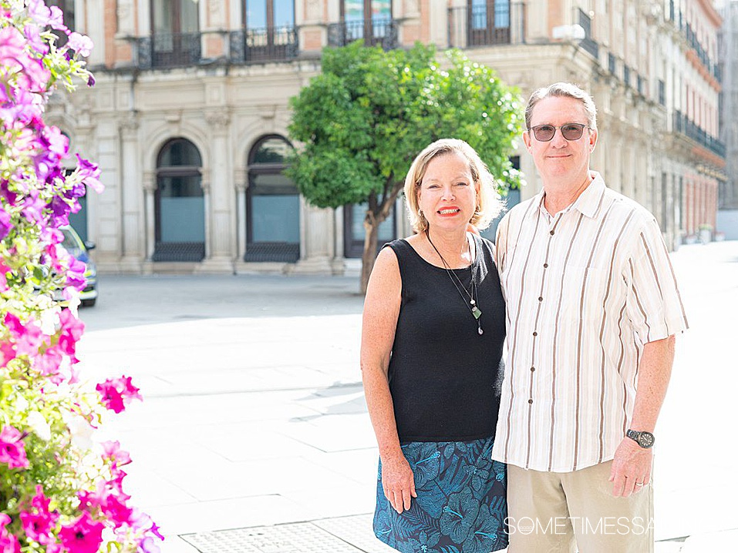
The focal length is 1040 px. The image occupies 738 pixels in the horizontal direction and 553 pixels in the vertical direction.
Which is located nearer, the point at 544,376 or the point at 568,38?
the point at 544,376

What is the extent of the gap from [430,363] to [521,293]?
13.9 inches

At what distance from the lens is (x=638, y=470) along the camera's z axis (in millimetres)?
2975

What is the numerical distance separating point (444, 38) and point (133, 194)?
1062 cm

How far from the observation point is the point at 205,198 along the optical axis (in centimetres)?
3121

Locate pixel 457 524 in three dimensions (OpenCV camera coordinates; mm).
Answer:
(277, 774, 3243)

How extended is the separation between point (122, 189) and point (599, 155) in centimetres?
1501

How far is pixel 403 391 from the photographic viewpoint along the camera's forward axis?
3.25m

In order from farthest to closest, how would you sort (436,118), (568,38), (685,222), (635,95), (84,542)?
(685,222) → (635,95) → (568,38) → (436,118) → (84,542)

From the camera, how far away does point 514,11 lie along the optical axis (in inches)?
1097

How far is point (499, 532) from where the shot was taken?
328 centimetres

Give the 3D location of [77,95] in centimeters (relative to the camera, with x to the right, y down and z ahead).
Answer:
(-901, -559, 3225)

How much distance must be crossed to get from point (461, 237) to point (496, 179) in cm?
1648

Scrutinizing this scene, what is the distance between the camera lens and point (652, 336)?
2.96 metres

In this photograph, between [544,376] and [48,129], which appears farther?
[544,376]

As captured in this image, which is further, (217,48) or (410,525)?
(217,48)

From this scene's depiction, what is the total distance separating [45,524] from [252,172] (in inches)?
1149

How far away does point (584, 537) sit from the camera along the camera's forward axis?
3.07 meters

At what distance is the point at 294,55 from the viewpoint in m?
30.2

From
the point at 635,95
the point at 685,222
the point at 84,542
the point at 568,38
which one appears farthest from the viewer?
the point at 685,222

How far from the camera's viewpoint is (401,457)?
10.5 ft

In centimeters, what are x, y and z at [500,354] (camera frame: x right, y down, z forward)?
(42, 25, 330)

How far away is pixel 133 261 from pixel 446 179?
29465 millimetres
